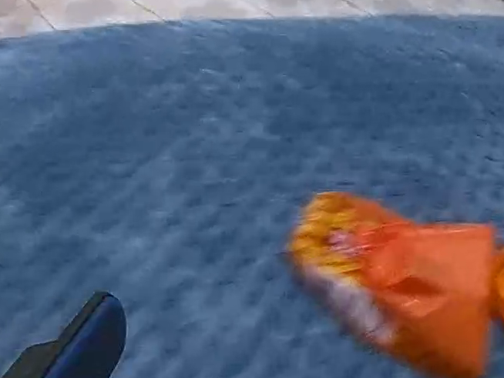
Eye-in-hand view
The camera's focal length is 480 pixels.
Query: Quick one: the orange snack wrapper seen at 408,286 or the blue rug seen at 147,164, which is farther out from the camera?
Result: the blue rug
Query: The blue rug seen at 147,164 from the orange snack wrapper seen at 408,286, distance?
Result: 12.6 centimetres
